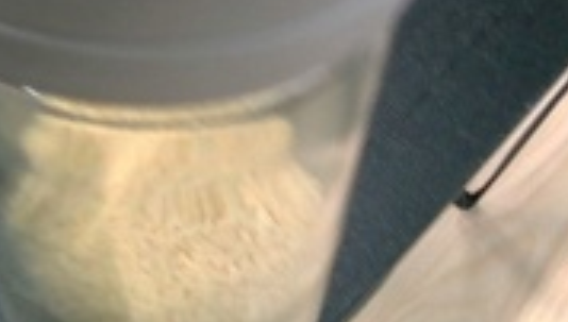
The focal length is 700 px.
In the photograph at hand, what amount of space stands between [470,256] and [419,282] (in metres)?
0.034

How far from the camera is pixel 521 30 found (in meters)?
0.222

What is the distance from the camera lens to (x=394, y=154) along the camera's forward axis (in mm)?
191

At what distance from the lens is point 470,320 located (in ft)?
1.237

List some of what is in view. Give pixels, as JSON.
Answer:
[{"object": "jar", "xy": [154, 240]}]

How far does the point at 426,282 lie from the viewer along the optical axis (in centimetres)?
38.5

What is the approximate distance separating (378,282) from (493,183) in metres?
0.266

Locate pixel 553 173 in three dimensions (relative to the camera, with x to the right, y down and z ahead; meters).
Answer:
(0.156, 0.006, 0.433)

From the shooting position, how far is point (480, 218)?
410mm

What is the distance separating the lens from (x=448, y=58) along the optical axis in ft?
0.694

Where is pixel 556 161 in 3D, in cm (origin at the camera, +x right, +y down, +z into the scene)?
(16.0, -0.2, 43.9)

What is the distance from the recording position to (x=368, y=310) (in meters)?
0.371

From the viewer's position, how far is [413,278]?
384mm
